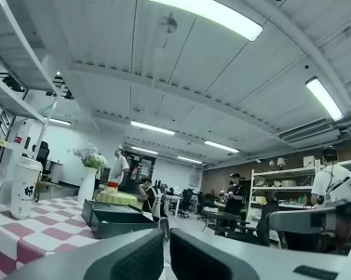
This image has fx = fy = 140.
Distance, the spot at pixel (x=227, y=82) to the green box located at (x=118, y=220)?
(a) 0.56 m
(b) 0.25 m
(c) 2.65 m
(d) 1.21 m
c

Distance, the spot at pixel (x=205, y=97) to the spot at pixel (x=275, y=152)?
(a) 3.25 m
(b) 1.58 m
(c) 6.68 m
a

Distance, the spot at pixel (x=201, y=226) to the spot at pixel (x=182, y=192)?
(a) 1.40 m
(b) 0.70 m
a

